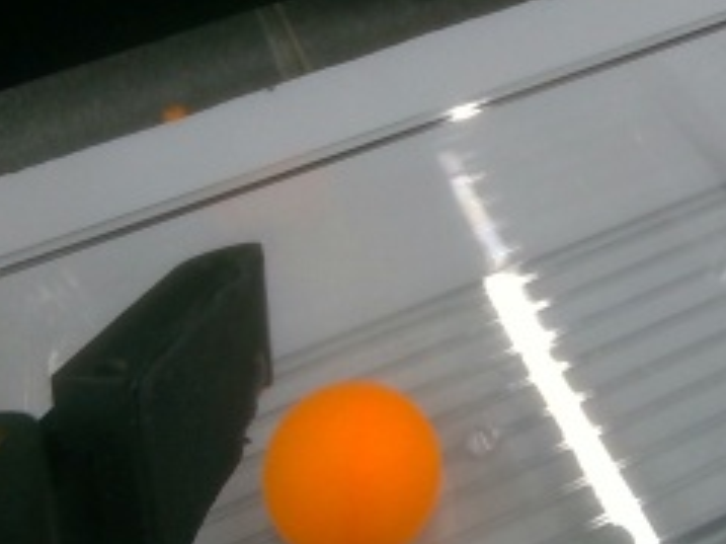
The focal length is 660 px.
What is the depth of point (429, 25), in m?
1.296
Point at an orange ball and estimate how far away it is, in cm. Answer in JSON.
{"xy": [353, 472], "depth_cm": 13.9}
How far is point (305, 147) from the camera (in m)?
0.245
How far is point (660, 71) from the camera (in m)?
0.252
